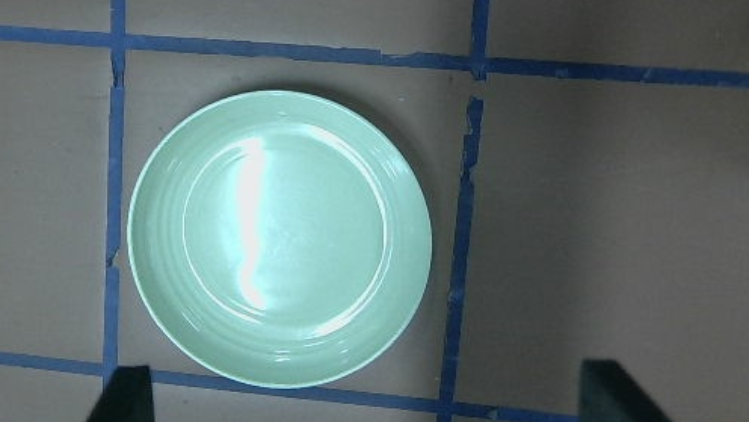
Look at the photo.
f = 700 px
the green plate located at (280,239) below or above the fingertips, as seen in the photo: above
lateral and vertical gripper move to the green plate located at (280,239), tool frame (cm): 3 left / 5 down
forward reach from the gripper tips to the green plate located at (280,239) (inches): 13
